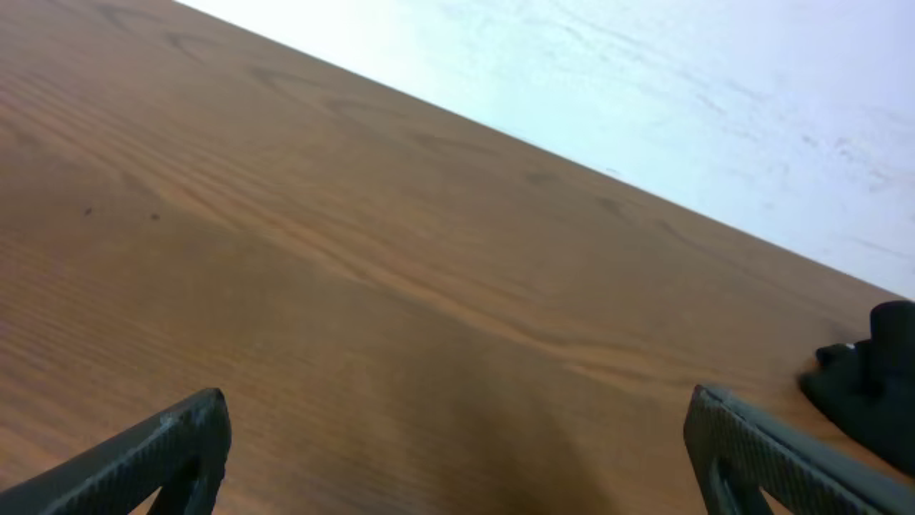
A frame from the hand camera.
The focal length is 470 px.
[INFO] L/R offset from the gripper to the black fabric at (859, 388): 32.6 cm right.
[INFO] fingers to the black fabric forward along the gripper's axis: 22.3 cm.
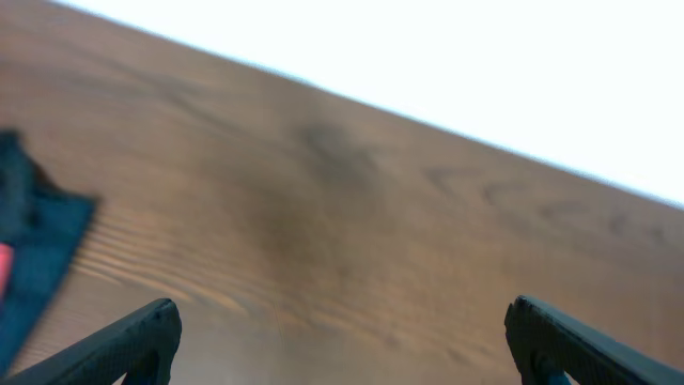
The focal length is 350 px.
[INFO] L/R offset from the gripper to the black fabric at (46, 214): 30.1 cm left.
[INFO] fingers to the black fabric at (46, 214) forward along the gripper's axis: 23.0 cm.
